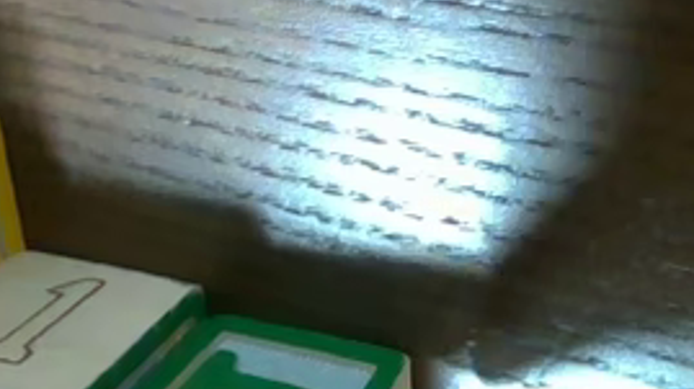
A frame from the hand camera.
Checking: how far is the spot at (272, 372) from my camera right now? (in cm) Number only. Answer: 10.3
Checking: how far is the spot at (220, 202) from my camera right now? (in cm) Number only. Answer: 10.9
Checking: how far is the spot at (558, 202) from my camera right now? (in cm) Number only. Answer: 9.0
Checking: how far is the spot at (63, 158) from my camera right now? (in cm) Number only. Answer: 11.6
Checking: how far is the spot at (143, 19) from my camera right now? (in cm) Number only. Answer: 10.2
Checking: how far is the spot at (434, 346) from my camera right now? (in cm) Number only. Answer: 10.5
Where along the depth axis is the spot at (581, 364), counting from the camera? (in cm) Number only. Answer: 9.7
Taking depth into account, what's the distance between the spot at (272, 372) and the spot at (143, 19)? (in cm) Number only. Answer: 4.5
